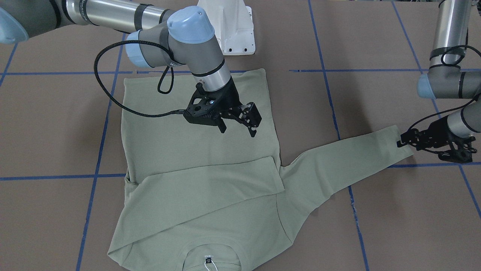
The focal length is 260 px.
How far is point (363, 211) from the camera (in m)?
0.80
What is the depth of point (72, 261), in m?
0.71
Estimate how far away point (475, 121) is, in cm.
64.0
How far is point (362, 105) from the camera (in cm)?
96.4
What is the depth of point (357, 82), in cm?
100.8
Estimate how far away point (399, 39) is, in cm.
112.1
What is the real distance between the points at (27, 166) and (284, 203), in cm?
81.1
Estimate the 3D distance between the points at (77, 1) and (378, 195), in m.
1.01
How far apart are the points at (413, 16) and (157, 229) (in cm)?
138.7
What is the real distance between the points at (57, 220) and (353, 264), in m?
0.85
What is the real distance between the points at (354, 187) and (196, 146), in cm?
53.1
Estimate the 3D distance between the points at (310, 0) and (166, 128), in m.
0.89
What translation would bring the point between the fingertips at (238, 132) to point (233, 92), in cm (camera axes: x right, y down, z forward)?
-0.9, -8.5, -11.8
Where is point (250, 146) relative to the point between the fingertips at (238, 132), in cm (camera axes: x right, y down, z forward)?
3.8, 4.6, 17.8
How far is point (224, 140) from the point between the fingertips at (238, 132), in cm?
19.0
